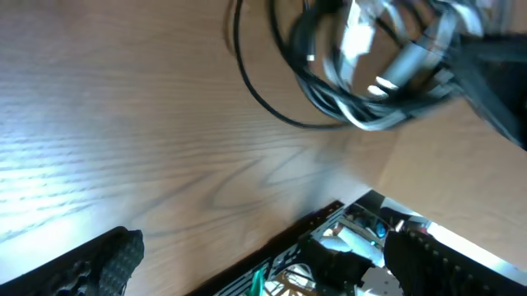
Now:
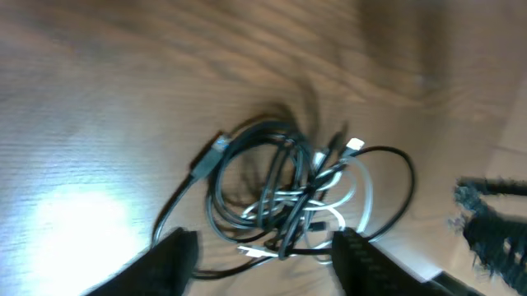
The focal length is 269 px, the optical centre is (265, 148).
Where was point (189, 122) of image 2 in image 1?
[190, 22]
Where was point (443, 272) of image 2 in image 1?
[370, 191]
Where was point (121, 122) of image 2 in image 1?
[126, 13]
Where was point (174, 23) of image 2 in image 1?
out of view
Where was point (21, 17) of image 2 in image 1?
out of view
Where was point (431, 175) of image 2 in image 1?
hidden
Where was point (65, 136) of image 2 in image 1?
[69, 21]
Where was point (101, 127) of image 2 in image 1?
[106, 15]
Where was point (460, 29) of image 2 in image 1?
out of view
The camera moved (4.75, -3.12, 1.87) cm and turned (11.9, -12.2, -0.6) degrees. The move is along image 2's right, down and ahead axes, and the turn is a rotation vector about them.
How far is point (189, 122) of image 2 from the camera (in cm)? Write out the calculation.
Same point in image 1: (190, 22)
Lens distortion: small
With the camera's turn undone = (190, 22) rotated by (-11.9, 12.2, 0.6) degrees = (253, 88)
Shift in x = 253 - 189 = 64 px
Pixels from centre = 253 - 265 = -12 px
Depth = (focal length * move right - pixels from centre * move ahead) / shift = (269 * 4.75 - (-12) * 1.87) / 64 = (1277.75 - (-22.44)) / 64 = 1300.19 / 64 = 20.3 cm
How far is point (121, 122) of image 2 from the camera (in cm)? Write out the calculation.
Same point in image 1: (126, 13)
Lens distortion: small
With the camera's turn undone = (126, 13) rotated by (-11.9, 12.2, 0.6) degrees = (200, 84)
Shift in x = 200 - 121 = 79 px
Pixels from centre = 200 - 265 = -65 px
Depth = (focal length * move right - pixels from centre * move ahead) / shift = (269 * 4.75 - (-65) * 1.87) / 79 = (1277.75 - (-121.55)) / 79 = 1399.3 / 79 = 17.7 cm
